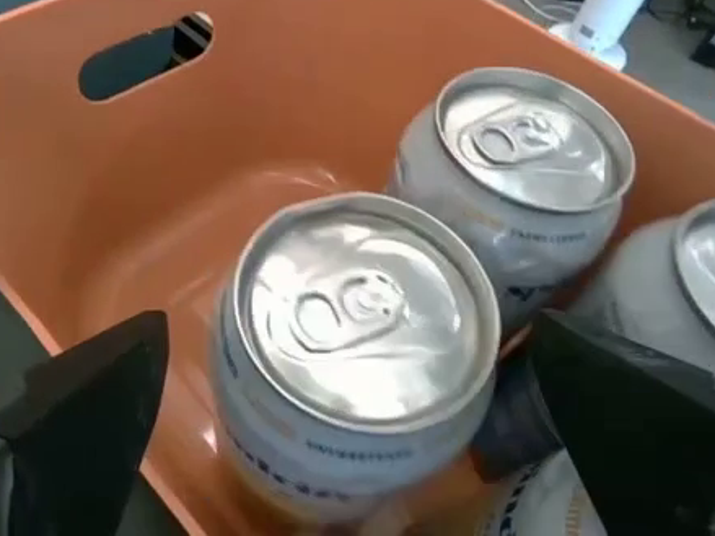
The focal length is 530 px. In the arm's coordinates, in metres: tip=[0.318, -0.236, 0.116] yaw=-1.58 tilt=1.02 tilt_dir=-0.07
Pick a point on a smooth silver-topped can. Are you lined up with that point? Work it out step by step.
Smooth silver-topped can: pixel (357, 333)
Going straight down, the gripper lands at: (349, 335)
Error right in the picture: about 0.000 m
Error up in the picture: about -0.004 m
Picture right, in the arm's axes = (cos(yaw), sin(yaw)) = (cos(-1.58), sin(-1.58)) = (-0.009, -1.000)
Picture up, in the arm's axes = (-sin(yaw), cos(yaw)) = (1.000, -0.009)
Move = error right * picture right + error up * picture up = 0.000 * (-0.009, -1.000) + (-0.004) * (1.000, -0.009) = (-0.004, 0.000) m
Goal = tip + move = (0.318, -0.236) + (-0.004, 0.000) = (0.314, -0.236) m
Length of the move = sqrt((-0.004)^2 + 0.000^2) = 0.004 m
Lined up (within 0.02 m)? 0.004 < 0.02, so yes
